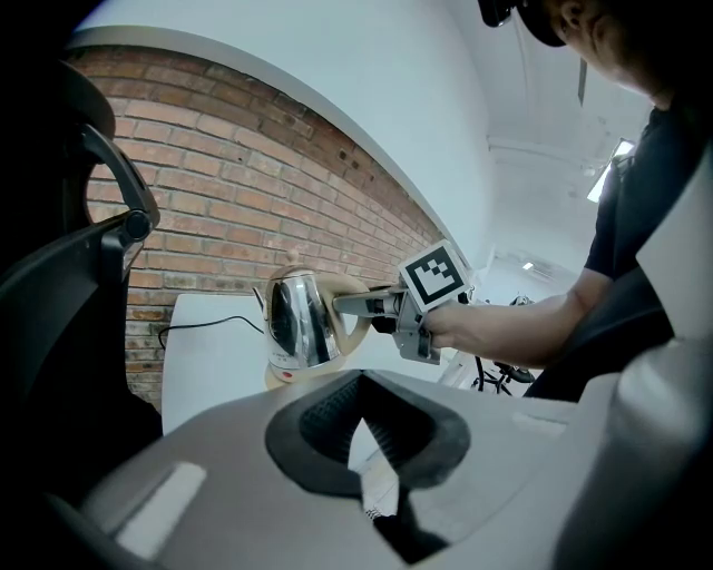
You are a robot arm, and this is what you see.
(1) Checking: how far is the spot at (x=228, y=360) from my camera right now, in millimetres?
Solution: 282 millimetres
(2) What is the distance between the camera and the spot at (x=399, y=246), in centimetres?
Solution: 111.0 centimetres
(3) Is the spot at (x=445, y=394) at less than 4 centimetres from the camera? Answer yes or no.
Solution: No
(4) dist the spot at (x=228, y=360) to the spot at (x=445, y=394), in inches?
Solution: 15.5 inches
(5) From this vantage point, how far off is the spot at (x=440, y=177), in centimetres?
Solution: 90.0 centimetres
